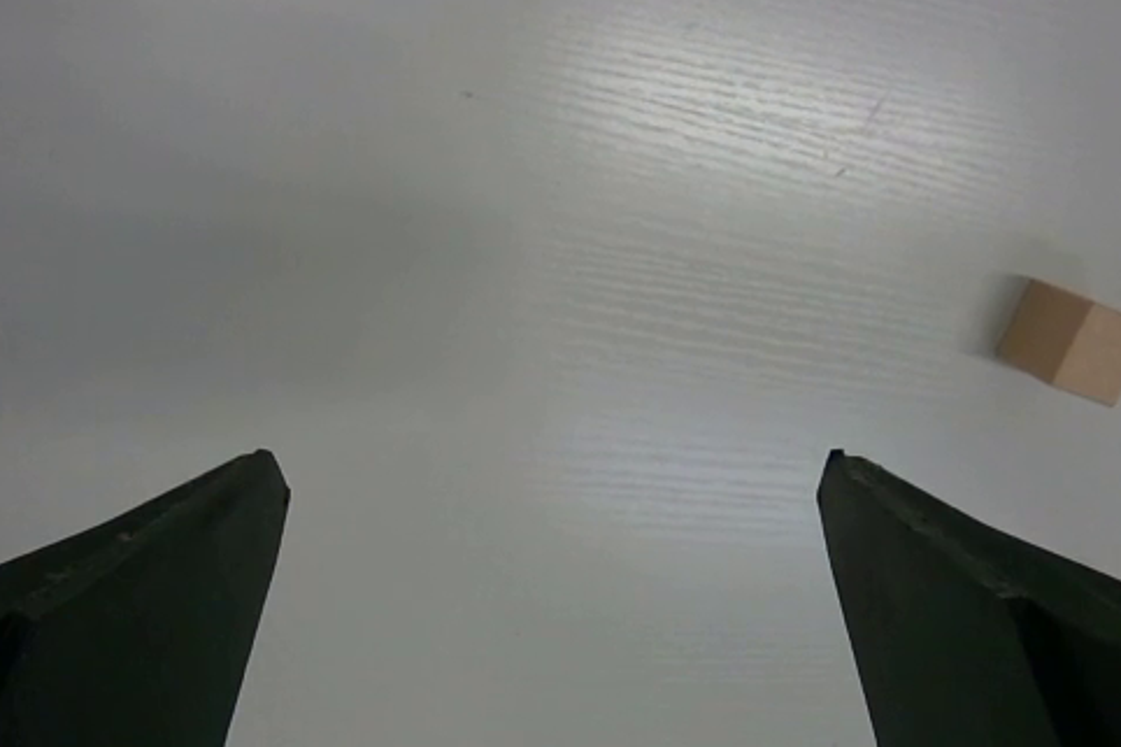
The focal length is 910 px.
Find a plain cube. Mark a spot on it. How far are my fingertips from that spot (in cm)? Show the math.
Where the fingertips would meet: at (546, 473), depth ≈ 14.9 cm
Plain cube: at (1077, 345), depth ≈ 29.1 cm
Ahead = object depth − fingertip depth = 29.1 − 14.9 = 14.2 cm
Right of the fingertips ≈ 16.4 cm
Down from the fingertips ≈ -2.3 cm
Total distance = √(ahead² + right² + down²) = √(14.2² + 16.4² + (-2.3)²) = 21.8 cm
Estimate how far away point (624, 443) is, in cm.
30.1
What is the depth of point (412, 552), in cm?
29.9
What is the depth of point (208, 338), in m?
0.262
